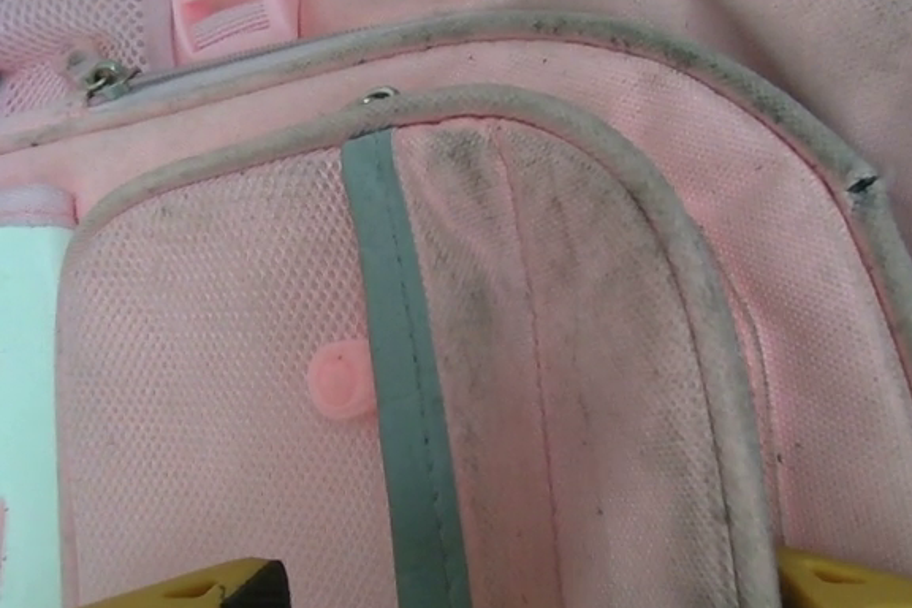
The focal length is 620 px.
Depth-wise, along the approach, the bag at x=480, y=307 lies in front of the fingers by 0.8 in.
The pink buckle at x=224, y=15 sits 6.0 in from the gripper's fingertips.
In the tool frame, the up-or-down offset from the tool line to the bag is 1.4 in up.
